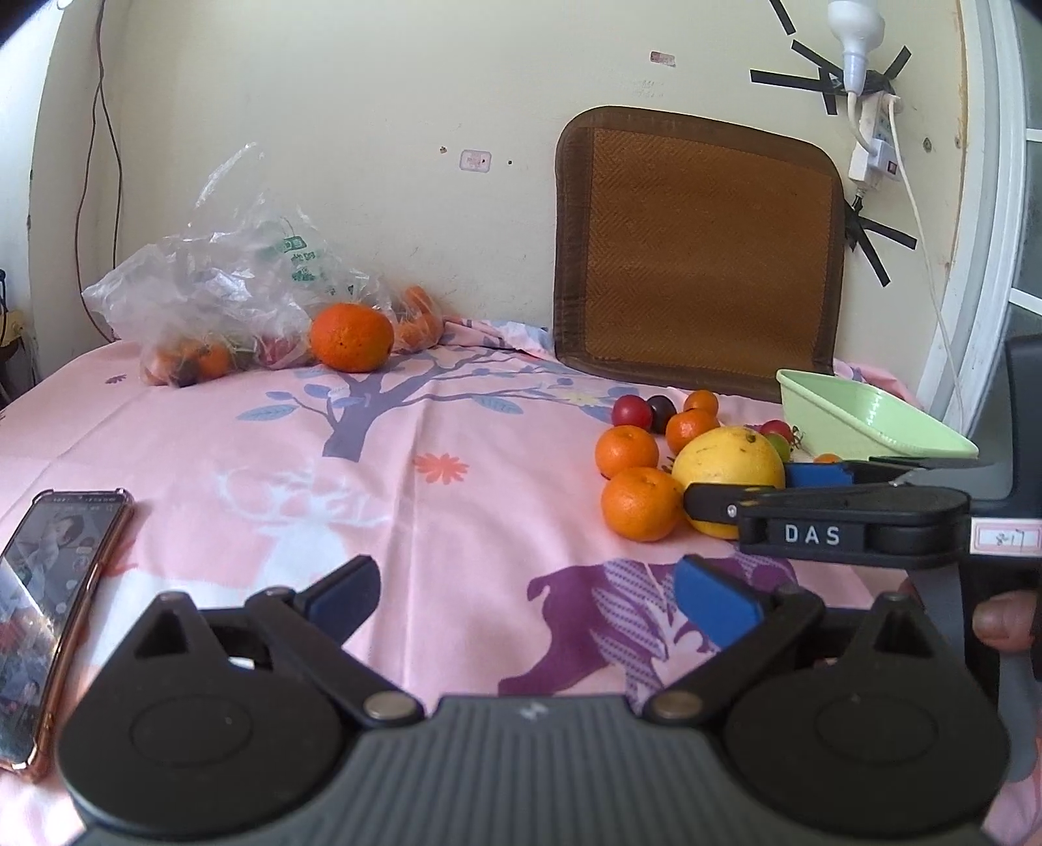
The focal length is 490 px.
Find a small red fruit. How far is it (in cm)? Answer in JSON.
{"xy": [631, 409], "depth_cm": 34.2}
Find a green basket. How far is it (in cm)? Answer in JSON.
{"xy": [848, 418], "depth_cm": 30.4}
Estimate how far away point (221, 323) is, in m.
0.367
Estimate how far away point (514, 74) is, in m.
0.429
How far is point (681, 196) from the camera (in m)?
0.491
